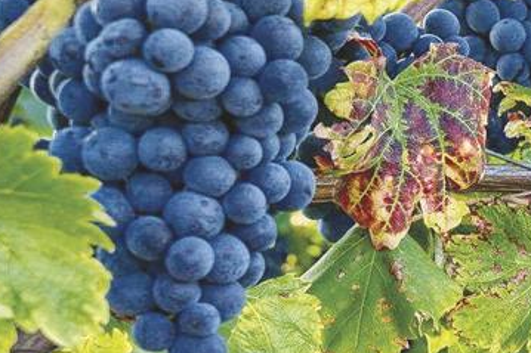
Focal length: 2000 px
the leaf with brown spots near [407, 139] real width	0.073 m
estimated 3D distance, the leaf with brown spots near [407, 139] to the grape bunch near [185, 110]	0.150 m
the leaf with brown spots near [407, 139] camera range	0.750 m
